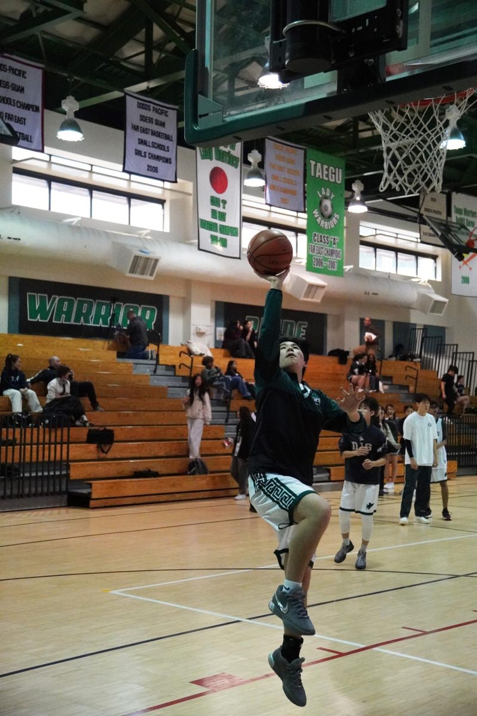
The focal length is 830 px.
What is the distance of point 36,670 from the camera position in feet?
16.1

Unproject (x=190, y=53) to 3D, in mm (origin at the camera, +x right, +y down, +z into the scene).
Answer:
(-299, -1893, 5180)

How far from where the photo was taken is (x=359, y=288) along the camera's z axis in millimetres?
24953

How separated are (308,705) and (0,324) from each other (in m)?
15.7

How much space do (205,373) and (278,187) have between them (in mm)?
4128

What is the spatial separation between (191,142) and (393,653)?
346 centimetres

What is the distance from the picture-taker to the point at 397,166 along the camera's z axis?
10.3 meters

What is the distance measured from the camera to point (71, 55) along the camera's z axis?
60.4 feet

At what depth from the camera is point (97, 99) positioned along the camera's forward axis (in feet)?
60.5

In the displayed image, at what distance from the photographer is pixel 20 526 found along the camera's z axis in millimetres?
10930

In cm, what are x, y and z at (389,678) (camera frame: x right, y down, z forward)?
(87, 185, 480)

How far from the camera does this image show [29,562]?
846 centimetres

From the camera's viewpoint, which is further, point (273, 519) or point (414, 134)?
point (414, 134)

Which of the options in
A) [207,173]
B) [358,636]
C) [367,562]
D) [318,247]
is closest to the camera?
[358,636]

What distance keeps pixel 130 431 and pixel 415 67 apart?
11447mm

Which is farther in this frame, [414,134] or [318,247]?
[318,247]

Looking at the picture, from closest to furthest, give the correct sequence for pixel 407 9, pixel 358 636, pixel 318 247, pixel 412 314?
pixel 407 9 → pixel 358 636 → pixel 318 247 → pixel 412 314

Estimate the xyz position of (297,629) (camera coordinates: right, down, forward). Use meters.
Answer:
(0.29, 1.30, 4.00)

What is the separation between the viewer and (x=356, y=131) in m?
21.0

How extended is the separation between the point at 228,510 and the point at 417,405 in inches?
147

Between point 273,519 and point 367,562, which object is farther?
point 367,562

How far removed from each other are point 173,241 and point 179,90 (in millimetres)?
3663

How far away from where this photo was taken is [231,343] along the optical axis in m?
21.2
